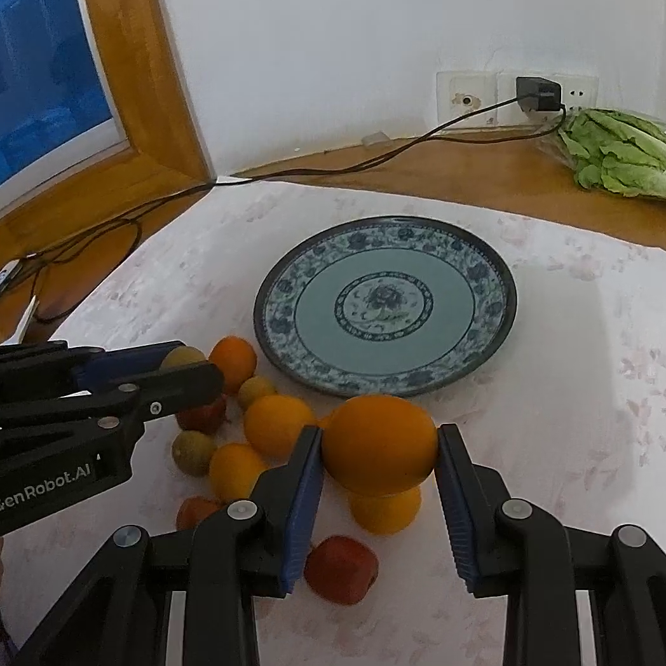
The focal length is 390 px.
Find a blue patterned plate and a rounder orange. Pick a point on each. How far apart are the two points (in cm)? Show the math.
Blue patterned plate: at (397, 305), depth ≈ 26.5 cm
Rounder orange: at (379, 443), depth ≈ 10.3 cm
Gap across the image ≈ 5.0 cm
Depth gap = 26.5 − 10.3 = 16.2 cm
Distance = √(gap across the image² + depth gap²) = √(5.0² + 16.2²) = 17.0 cm
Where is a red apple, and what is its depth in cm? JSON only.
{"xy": [340, 572], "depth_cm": 13.7}
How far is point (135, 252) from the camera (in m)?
0.37
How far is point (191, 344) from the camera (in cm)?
26.6
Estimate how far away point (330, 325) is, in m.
0.26
